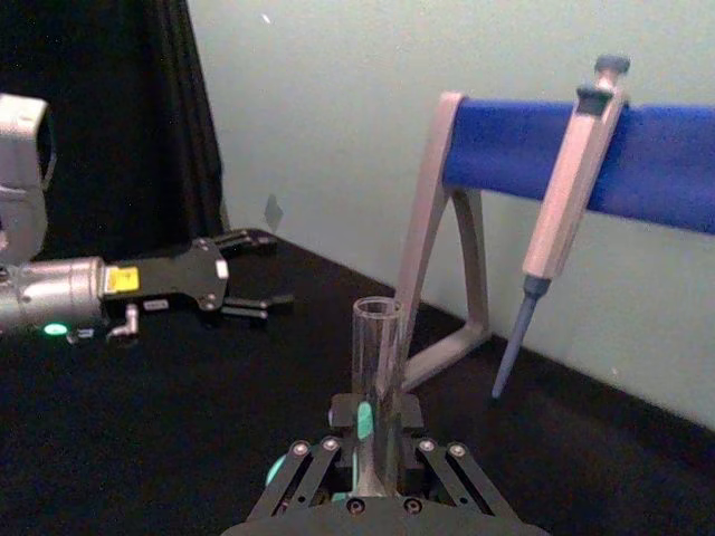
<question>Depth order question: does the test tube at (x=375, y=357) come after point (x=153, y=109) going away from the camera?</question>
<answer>No</answer>
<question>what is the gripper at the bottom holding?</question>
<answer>a clear tube</answer>
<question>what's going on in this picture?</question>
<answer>a robot gripper is at a black-covered table with a clear tube between its fingers, with another robot arm on the left and a pipette hanging on a blue and white stand on the right.</answer>
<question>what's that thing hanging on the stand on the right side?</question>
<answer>a pipette</answer>
